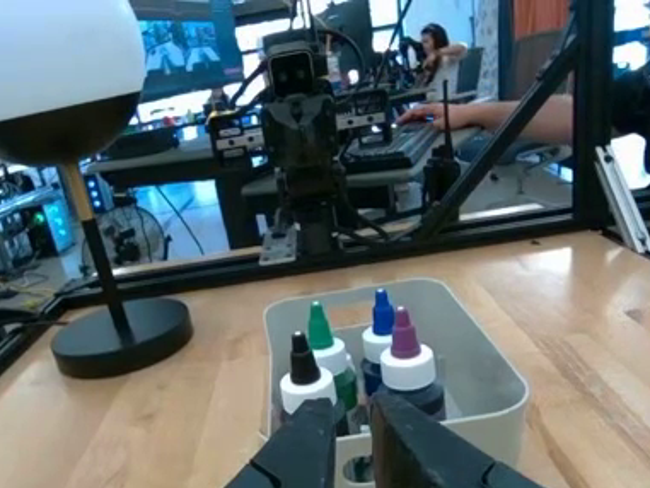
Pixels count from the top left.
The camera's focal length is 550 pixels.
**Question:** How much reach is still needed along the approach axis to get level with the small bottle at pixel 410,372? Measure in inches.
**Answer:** 6.2 inches

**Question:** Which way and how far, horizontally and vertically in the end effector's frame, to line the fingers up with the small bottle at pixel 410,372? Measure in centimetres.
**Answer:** 4.8 centimetres right; 6.9 centimetres down

